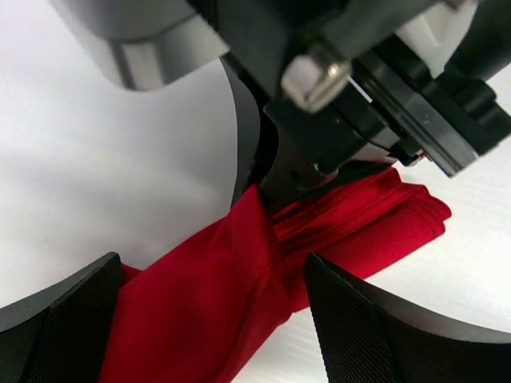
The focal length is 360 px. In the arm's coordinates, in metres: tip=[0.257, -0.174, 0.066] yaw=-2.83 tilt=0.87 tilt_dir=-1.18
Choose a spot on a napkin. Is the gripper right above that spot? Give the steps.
Napkin: pixel (200, 309)
Going straight down, the gripper lands at: (216, 258)
Gap right in the picture ≈ -0.006 m
Gap up in the picture ≈ -0.022 m
Picture right, in the arm's axes = (cos(yaw), sin(yaw)) = (cos(-2.83), sin(-2.83)) = (-0.952, -0.307)
Picture up, in the arm's axes = (-sin(yaw), cos(yaw)) = (0.307, -0.952)
Move = gap right × picture right + gap up × picture up = -0.006 × (-0.952, -0.307) + (-0.022) × (0.307, -0.952) = (-0.001, 0.023) m
Goal = tip + move = (0.257, -0.174) + (-0.001, 0.023) = (0.256, -0.151) m
Length of the move = √((-0.001)² + 0.023²) = 0.023 m
Lined up (within 0.02 m)? 0.023 ≥ 0.02, so no
